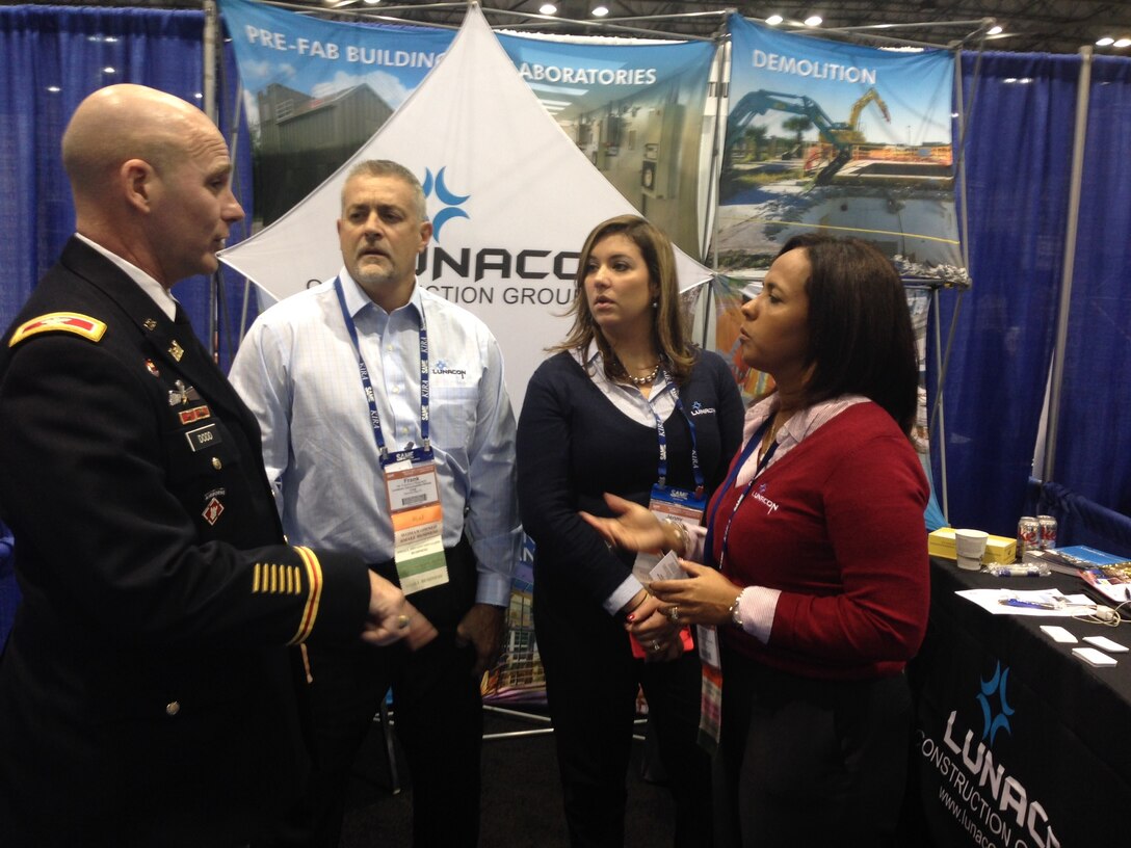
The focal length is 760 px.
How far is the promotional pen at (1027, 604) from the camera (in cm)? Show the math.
Edge pixels: (999, 601), (1063, 607)
Physical span across the view ≈ 16.4 cm
Apparent span = sqrt((1063 - 999)^2 + (607 - 601)^2) = 64 px
Depth = focal length * physical span / apparent span = 760 * 16.4 / 64 = 194.7 cm
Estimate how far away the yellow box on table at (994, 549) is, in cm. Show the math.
Edge pixels: (928, 541), (1017, 553)
Physical span across the view ≈ 27.2 cm
Apparent span = sqrt((1017 - 928)^2 + (553 - 541)^2) = 90 px
Depth = focal length * physical span / apparent span = 760 * 27.2 / 90 = 229.7 cm
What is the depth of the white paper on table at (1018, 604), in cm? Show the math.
Edge pixels: (969, 600), (1093, 600)
Physical span across the view ≈ 32.4 cm
Apparent span = 1093 - 969 = 124 px
Depth = focal length * physical span / apparent span = 760 * 32.4 / 124 = 198.6 cm
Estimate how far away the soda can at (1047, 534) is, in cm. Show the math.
Edge pixels: (1046, 514), (1049, 549)
Physical span across the view ≈ 11.6 cm
Apparent span = sqrt((1049 - 1046)^2 + (549 - 514)^2) = 35 px
Depth = focal length * physical span / apparent span = 760 * 11.6 / 35 = 251.9 cm
